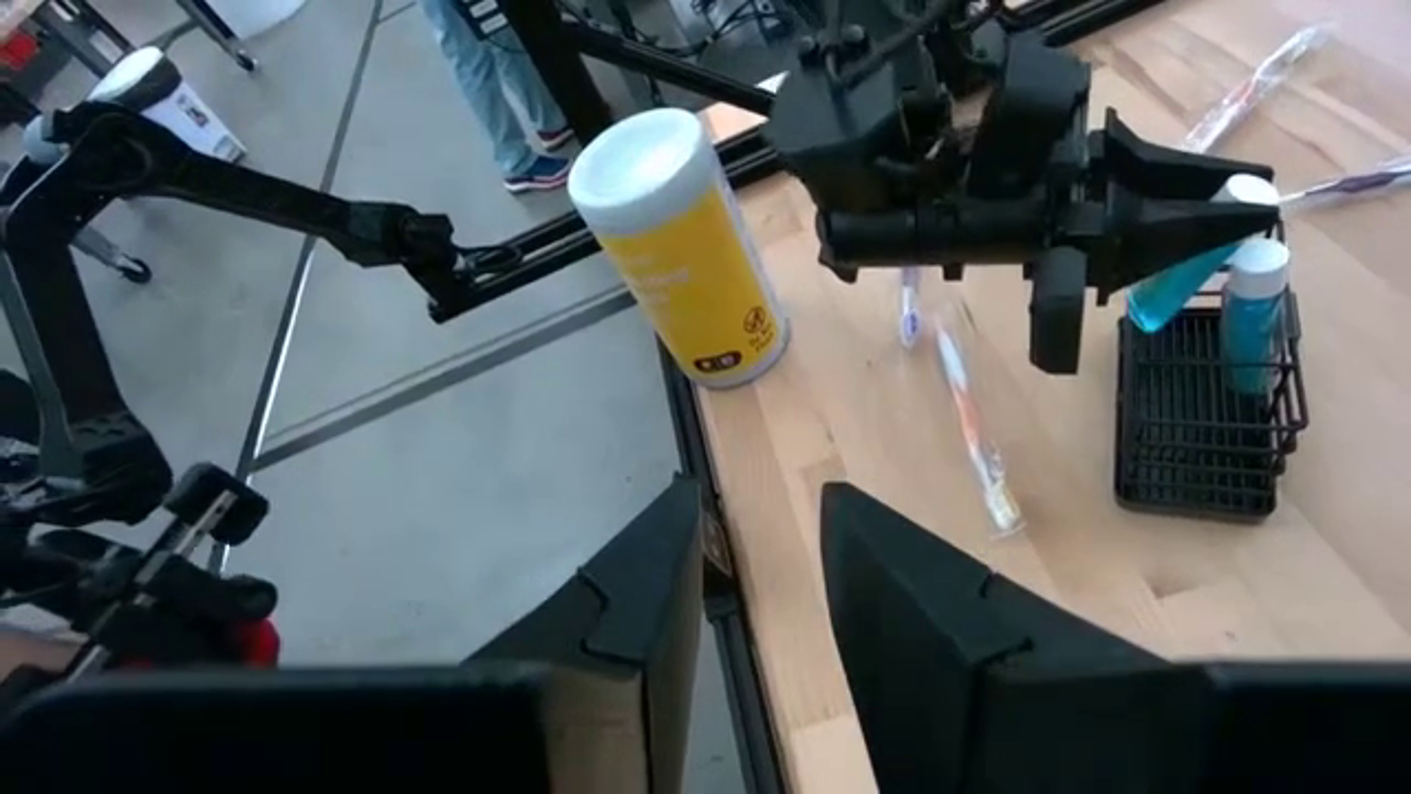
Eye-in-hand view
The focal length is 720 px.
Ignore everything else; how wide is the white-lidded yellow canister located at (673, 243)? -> about 100 millimeters
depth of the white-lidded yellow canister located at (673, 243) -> about 500 millimeters
